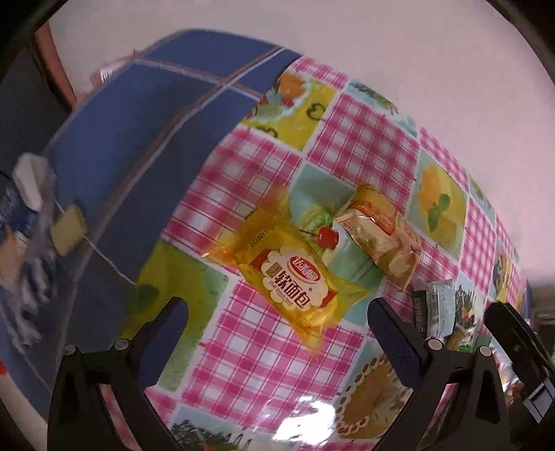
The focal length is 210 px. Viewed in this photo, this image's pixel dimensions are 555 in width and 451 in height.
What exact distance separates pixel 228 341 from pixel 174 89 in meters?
0.27

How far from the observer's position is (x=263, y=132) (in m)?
0.19

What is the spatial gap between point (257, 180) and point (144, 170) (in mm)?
107

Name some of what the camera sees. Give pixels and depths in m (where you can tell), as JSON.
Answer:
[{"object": "beige cracker packet", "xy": [377, 232], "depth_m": 0.148}, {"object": "small yellow block", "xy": [68, 228]}, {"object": "blue cloth", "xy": [138, 146], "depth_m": 0.165}, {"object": "yellow bread packet", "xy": [295, 273], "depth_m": 0.120}, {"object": "white-blue packet", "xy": [20, 215]}, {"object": "pink checked tablecloth", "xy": [263, 361], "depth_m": 0.149}]

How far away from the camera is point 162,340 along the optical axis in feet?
0.24

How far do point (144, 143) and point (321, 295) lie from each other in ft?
0.68

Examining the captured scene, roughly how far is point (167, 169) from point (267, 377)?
0.20 meters

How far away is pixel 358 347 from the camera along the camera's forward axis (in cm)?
16.5

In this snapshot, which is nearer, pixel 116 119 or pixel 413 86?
pixel 116 119

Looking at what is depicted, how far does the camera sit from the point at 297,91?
0.676 ft

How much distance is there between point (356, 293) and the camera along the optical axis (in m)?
0.14

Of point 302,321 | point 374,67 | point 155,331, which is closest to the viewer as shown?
point 155,331

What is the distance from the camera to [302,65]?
0.21 meters

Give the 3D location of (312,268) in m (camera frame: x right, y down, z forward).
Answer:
(0.021, 0.017, 0.121)

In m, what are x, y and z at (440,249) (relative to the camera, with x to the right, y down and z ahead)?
(0.199, 0.014, 0.203)

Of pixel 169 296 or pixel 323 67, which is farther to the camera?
pixel 323 67

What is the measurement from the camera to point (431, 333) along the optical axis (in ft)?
0.50

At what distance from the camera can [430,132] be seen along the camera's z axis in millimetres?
234
